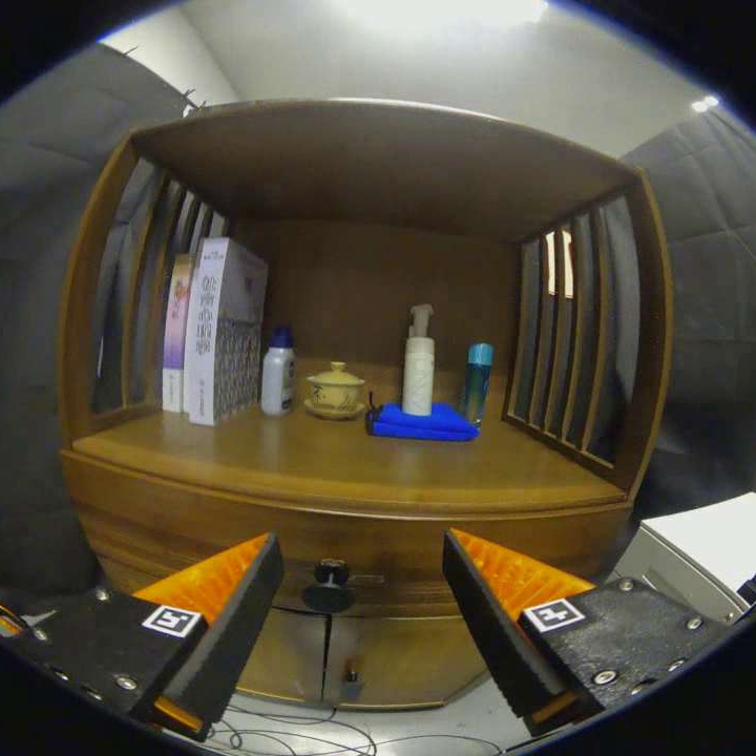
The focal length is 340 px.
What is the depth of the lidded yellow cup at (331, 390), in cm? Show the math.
Real span ~ 7.3 cm
Edge pixels: (310, 390), (364, 390)
Apparent span = 364 - 310 = 54 px
Distance from the camera = focal length * real span / apparent span = 340 * 7.3 / 54 = 46.0 cm
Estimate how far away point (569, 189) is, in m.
0.27
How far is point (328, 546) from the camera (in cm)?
23.5
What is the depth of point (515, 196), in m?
0.34
